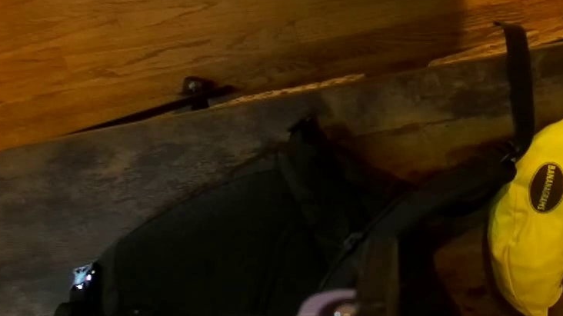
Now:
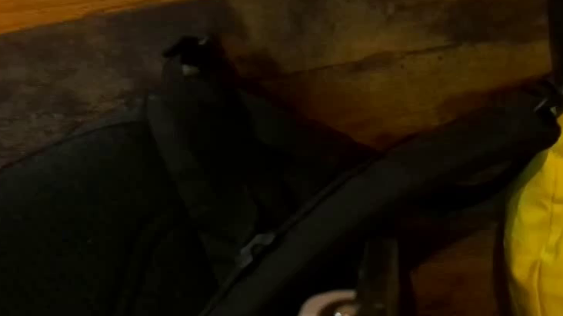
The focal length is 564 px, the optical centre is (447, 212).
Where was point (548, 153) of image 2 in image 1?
[511, 183]
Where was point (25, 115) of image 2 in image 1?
[194, 163]
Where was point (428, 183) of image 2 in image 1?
[443, 204]
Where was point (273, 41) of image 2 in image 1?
[347, 117]
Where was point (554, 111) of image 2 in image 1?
[513, 160]
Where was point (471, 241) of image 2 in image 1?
[468, 234]
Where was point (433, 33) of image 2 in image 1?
[443, 112]
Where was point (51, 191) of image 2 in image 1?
[224, 210]
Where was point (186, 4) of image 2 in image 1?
[296, 97]
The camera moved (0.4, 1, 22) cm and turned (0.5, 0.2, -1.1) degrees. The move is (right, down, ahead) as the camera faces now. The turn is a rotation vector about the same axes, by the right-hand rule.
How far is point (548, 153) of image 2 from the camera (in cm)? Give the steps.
In image 1: (511, 183)
Lens distortion: small
Corrected for the turn = (511, 183) rotated by (-0.5, -0.2, 1.1) degrees = (509, 189)
Parallax in x = 509 - 548 = -39 px
Pixels from centre = 509 - 447 = 62 px
Depth = (focal length * move right - pixels from centre * move ahead) / parallax = (564 * 0.4 - 62 * 22) / (-39) = (225.6 - 1364) / (-39) = -1138.4 / (-39) = 29.2 cm
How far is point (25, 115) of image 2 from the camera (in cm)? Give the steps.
In image 1: (194, 163)
Lens distortion: small
Corrected for the turn = (194, 163) rotated by (-0.5, -0.2, 1.1) degrees = (193, 163)
Parallax in x = 193 - 25 = 168 px
Pixels from centre = 193 - 447 = -254 px
Depth = (focal length * move right - pixels from centre * move ahead) / parallax = (564 * 0.4 - (-254) * 22) / 168 = (225.6 - (-5588)) / 168 = 5813.6 / 168 = 34.6 cm
